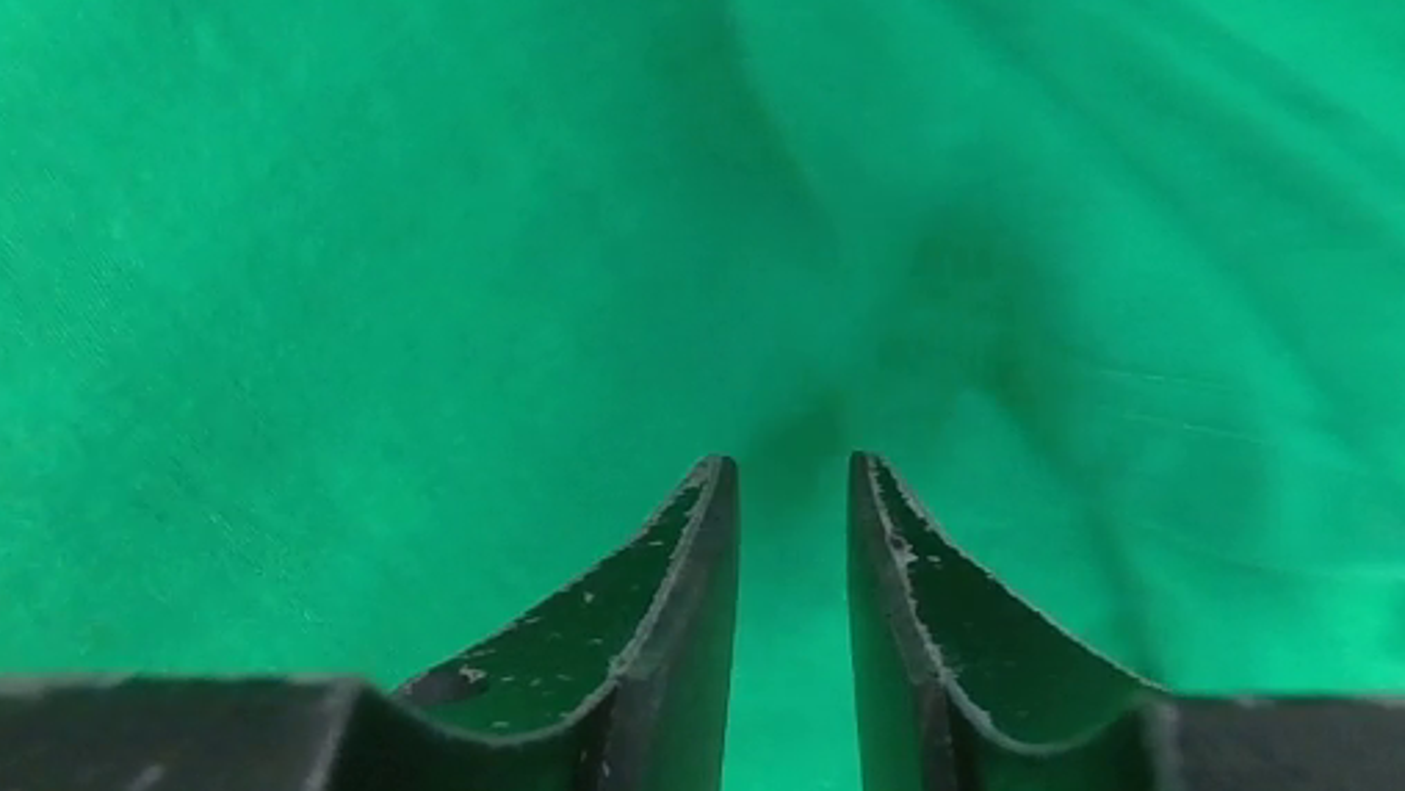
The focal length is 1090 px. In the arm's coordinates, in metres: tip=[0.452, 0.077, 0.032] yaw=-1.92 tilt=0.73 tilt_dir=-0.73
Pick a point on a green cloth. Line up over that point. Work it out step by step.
Green cloth: pixel (501, 89)
Going straight down, the gripper lands at: (773, 460)
Error right in the picture ≈ -0.035 m
Error up in the picture ≈ 0.052 m
Picture right, in the arm's axes = (cos(yaw), sin(yaw)) = (cos(-1.92), sin(-1.92)) = (-0.342, -0.940)
Picture up, in the arm's axes = (-sin(yaw), cos(yaw)) = (0.940, -0.342)
Move = error right * picture right + error up * picture up = -0.035 * (-0.342, -0.940) + 0.052 * (0.940, -0.342) = (0.061, 0.015) m
Goal = tip + move = (0.452, 0.077) + (0.061, 0.015) = (0.513, 0.092) m
Distance to move = sqrt(0.061^2 + 0.015^2) = 0.063 m
Lined up already (within 0.02 m)? 0.063 >= 0.02, so no
